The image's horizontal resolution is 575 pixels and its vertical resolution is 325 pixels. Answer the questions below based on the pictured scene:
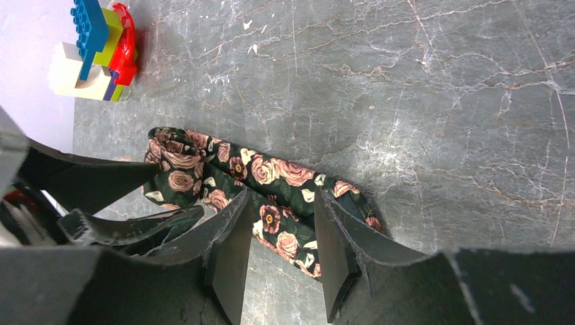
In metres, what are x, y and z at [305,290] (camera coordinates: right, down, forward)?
(0.015, 0.098, 0.224)

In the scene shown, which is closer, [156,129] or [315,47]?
[315,47]

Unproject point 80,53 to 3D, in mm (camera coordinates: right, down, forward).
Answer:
(-260, -140, 367)

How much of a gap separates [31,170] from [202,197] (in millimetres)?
138

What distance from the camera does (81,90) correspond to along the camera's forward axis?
40.3 cm

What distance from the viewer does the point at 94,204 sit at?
0.246m

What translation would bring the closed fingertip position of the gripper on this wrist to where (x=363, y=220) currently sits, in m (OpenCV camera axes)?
(0.049, 0.018, 0.030)

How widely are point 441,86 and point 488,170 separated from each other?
1.99 inches

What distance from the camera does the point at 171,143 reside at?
0.943ft

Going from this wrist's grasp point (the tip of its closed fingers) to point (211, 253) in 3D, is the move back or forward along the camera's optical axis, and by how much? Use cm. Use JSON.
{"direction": "back", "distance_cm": 7.8}

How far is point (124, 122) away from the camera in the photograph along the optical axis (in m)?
0.433

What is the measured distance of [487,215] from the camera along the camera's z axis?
0.148 metres

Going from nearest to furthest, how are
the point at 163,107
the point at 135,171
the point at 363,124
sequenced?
the point at 363,124
the point at 135,171
the point at 163,107

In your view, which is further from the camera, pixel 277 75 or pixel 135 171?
pixel 135 171

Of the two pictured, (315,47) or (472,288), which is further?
(315,47)

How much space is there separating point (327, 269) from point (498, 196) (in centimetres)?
10.5

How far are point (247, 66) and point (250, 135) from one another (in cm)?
6.2

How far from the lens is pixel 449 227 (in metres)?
0.159

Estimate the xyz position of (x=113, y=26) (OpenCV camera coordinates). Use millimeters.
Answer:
(-209, -167, 352)

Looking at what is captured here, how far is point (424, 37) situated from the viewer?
0.541 feet

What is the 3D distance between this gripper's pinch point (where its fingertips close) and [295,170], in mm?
72

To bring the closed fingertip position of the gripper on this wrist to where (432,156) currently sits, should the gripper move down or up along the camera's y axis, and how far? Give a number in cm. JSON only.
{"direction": "up", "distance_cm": 2.1}

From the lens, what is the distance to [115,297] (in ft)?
0.117

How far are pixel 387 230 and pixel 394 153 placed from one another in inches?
1.89

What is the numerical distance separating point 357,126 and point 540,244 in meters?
0.111

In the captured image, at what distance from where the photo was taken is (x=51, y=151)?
19.4cm

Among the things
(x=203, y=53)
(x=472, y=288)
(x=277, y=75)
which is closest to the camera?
(x=472, y=288)
